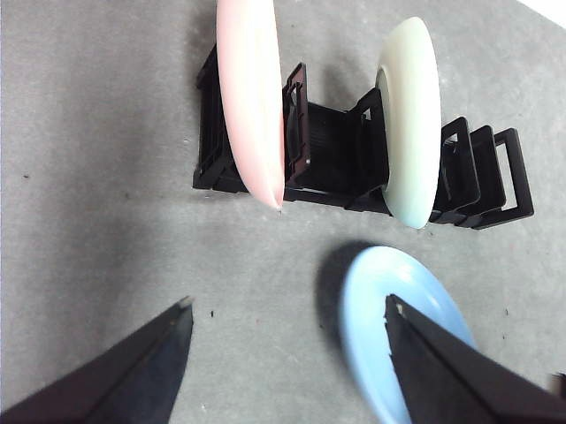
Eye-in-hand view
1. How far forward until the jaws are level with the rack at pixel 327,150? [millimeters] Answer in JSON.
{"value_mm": 344}
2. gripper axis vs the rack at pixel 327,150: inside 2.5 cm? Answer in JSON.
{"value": false}
